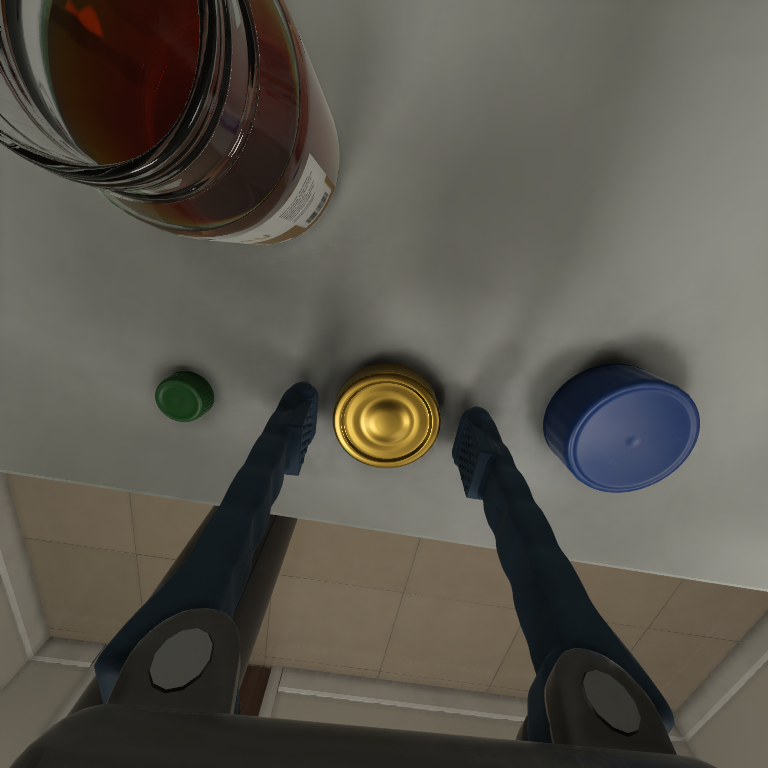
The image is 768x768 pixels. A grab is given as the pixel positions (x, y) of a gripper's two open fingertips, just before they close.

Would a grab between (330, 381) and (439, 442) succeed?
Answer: Yes

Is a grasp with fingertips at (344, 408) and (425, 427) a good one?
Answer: No

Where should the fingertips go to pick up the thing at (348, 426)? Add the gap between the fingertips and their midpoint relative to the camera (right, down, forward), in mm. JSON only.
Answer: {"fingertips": [[316, 412], [458, 413]], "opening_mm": 79, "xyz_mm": [2, 16, 183]}

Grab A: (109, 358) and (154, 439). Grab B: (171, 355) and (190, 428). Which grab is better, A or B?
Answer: B

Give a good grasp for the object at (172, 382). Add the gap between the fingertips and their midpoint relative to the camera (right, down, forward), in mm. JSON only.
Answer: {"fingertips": [[155, 358], [220, 427]], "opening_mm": 49, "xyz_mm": [-107, 6, 181]}

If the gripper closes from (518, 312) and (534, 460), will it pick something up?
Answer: No

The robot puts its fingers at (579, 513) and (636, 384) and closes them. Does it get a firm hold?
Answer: No

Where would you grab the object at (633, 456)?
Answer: [[549, 474], [672, 360]]

